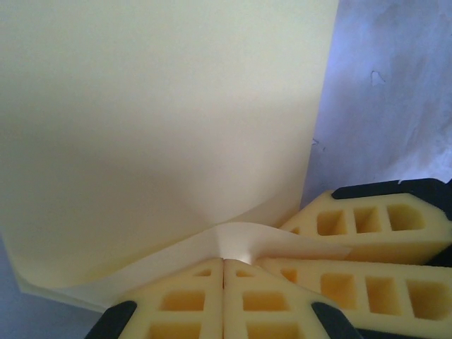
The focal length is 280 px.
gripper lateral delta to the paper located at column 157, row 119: Left: 1.7 cm.
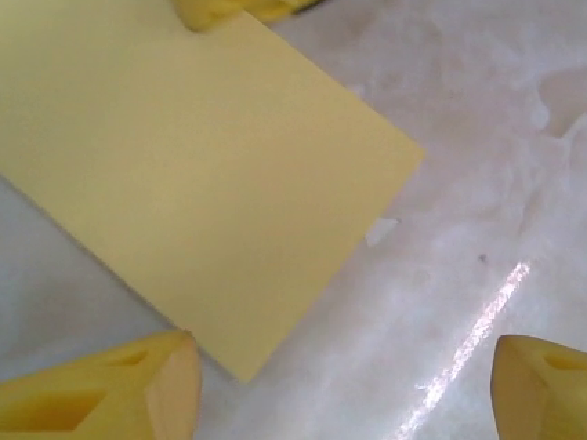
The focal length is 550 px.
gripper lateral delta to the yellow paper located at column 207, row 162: Left: 4.9 cm.
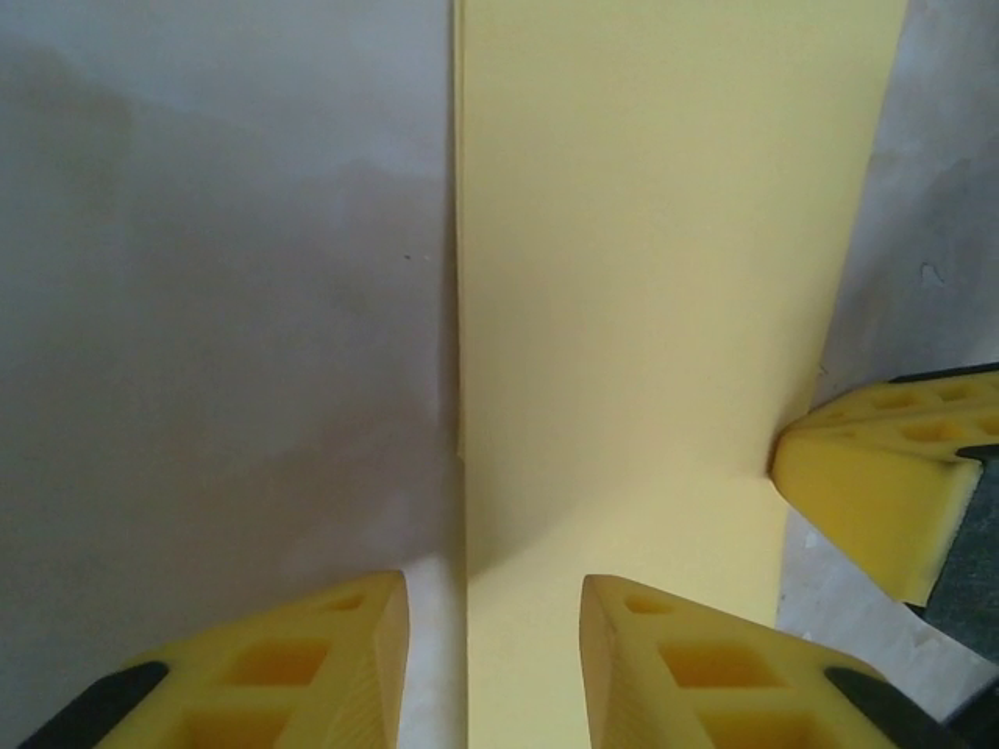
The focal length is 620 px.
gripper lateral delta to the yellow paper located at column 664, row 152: Right: 2.9 cm.
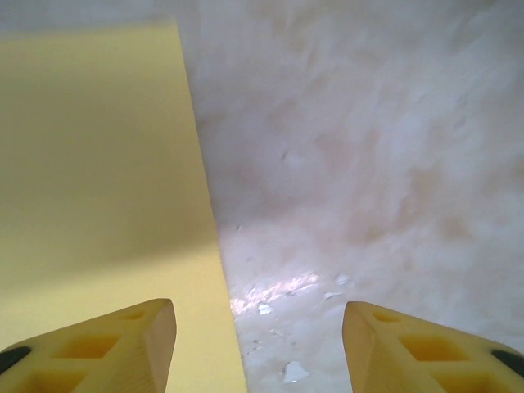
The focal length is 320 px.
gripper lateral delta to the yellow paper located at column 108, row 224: Left: 6.6 cm.
